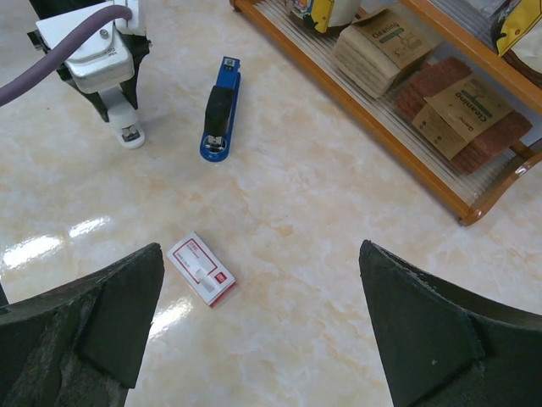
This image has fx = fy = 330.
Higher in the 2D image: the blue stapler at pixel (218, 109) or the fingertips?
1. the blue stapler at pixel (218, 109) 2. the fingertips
1
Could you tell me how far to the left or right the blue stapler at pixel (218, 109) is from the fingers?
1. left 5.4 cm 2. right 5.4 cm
1
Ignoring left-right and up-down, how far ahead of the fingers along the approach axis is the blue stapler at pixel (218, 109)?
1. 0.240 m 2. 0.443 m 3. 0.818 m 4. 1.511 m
1
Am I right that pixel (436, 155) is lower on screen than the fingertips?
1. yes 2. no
2
